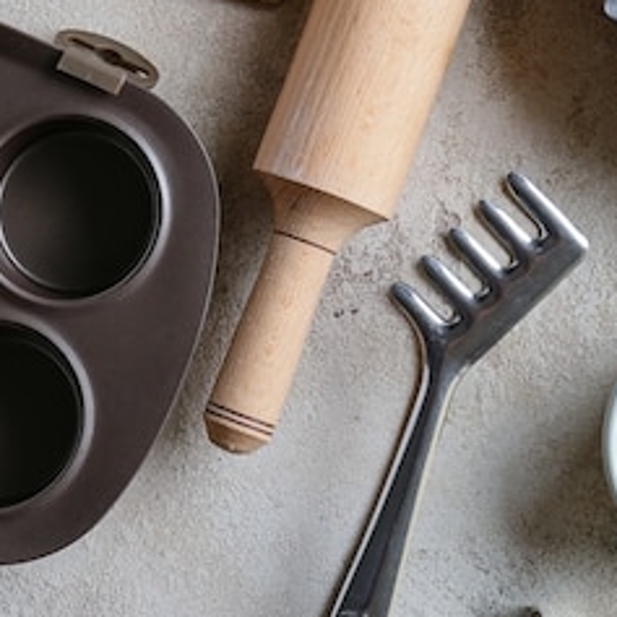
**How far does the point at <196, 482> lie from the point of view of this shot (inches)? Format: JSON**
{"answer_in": 35.1}

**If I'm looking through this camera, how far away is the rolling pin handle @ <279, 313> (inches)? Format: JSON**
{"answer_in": 33.1}

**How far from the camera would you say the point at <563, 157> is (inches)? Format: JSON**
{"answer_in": 35.1}

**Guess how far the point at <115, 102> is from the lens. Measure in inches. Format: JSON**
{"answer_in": 33.0}

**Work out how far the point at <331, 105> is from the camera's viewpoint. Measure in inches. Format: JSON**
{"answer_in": 33.1}

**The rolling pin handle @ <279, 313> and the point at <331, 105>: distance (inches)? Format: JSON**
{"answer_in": 2.9}

